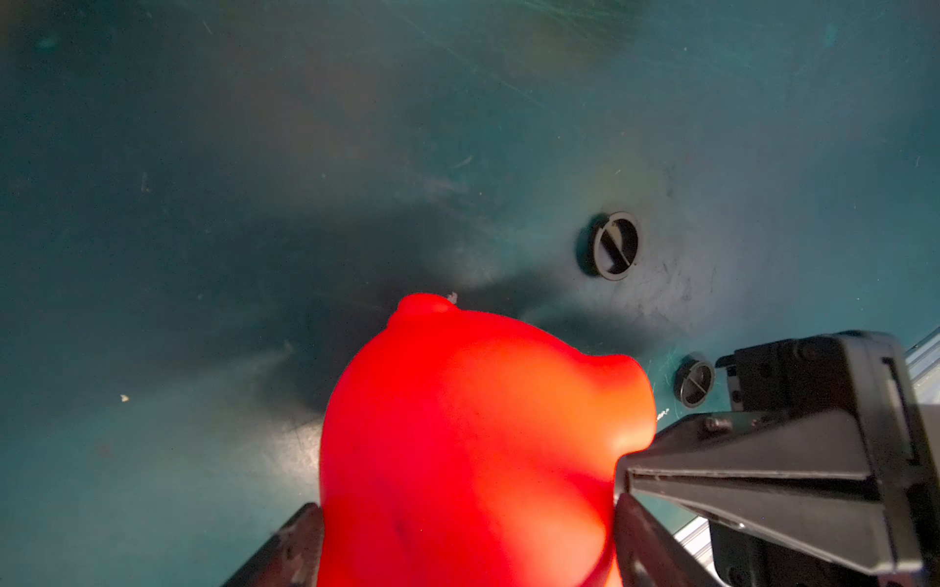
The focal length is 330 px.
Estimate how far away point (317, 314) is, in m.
0.14
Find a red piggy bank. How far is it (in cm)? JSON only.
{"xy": [481, 426], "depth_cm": 8.7}
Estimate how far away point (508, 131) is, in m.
0.15
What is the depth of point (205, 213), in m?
0.12
